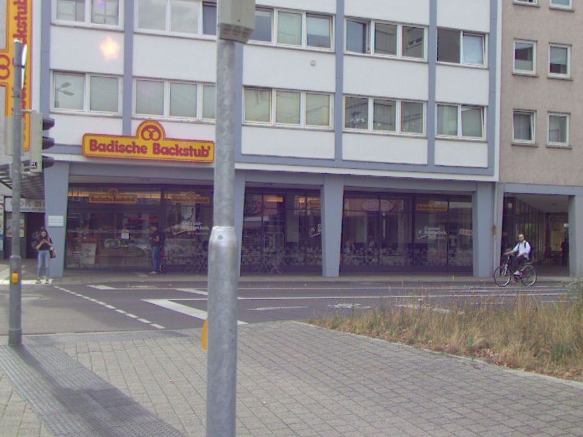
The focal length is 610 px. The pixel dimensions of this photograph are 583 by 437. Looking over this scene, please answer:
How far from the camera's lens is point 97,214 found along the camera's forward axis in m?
30.6

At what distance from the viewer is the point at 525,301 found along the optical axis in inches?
353

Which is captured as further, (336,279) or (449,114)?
(449,114)

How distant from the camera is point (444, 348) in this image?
7.18 metres

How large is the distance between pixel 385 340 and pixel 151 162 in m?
15.1

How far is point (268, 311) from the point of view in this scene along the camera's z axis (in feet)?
33.5

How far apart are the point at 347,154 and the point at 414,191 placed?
604cm

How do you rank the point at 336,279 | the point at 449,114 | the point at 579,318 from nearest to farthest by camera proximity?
the point at 579,318, the point at 336,279, the point at 449,114

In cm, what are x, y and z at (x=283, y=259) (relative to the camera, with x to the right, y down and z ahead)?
(-38, 165, 2569)

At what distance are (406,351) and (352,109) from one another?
684 inches

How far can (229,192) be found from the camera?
3.09 m

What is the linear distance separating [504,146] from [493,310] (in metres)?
18.0

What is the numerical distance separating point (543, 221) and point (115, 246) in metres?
31.8

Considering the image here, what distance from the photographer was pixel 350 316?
9289 mm

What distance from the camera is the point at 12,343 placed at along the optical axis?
25.8 feet

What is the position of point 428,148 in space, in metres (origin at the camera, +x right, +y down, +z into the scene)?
(5.23, -2.58, 24.21)

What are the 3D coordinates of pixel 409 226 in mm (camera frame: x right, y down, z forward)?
(5200, 347, 27638)

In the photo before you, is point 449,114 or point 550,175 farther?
point 550,175

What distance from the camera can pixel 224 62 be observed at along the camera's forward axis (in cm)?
314

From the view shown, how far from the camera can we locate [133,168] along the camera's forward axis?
75.0 ft

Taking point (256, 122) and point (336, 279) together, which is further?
point (256, 122)

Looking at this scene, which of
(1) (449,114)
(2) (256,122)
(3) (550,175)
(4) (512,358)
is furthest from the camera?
(3) (550,175)

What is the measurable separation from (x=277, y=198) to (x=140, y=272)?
9.94 metres
